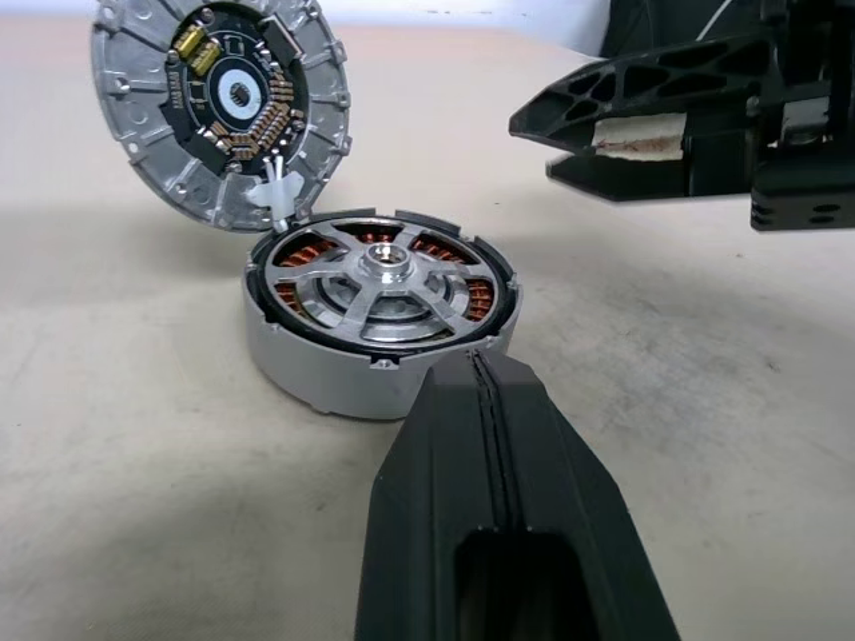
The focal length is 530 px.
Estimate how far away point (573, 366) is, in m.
0.192
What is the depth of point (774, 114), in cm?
13.3
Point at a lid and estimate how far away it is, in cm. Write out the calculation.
Pixel: (223, 96)
Edge pixels: (104, 116), (348, 116)
Size in the image = 348 − 104 = 244 px
Physical size ≈ 8.5 cm
Depth = focal length × physical size / size in the image = 530 × 8.5 / 244 = 18.5 cm
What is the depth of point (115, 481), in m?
0.137
